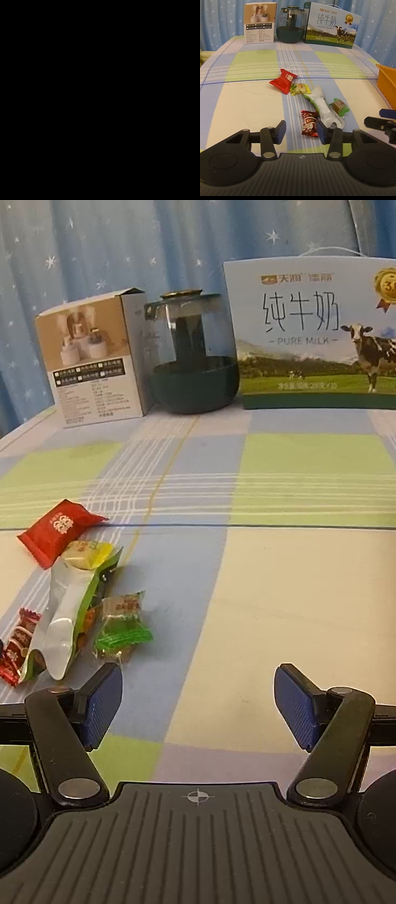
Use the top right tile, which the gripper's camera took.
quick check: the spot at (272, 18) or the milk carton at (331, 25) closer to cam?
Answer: The spot at (272, 18), I think.
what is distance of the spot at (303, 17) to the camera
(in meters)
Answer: Looks like 0.407 m.
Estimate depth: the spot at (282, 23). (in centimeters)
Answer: Approximately 39.9 cm.
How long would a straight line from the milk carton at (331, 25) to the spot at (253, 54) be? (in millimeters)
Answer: 365 mm or so.
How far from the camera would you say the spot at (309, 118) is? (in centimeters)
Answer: Depth: 18.7 cm.
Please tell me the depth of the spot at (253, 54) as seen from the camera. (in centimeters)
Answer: Roughly 35.2 cm from the viewpoint.
